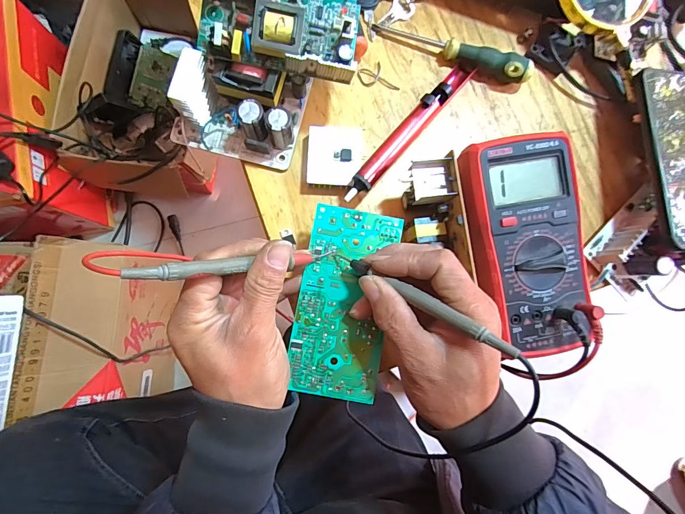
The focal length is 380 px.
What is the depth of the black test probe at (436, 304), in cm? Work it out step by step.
Endpoints: (332, 252), (520, 353)
Real span ≈ 14.5 cm
Span in the image = √((520 − 332)² + (353 − 252)²) = 213 px
Distance = focal length × real span / span in the image = 380 × 14.5 / 213 = 25.9 cm
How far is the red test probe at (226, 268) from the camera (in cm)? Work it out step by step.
Endpoints: (119, 273), (331, 254)
Real span ≈ 14.3 cm
Span in the image = √((331 − 119)² + (273 − 254)²) = 213 px
Distance = focal length × real span / span in the image = 380 × 14.3 / 213 = 25.5 cm
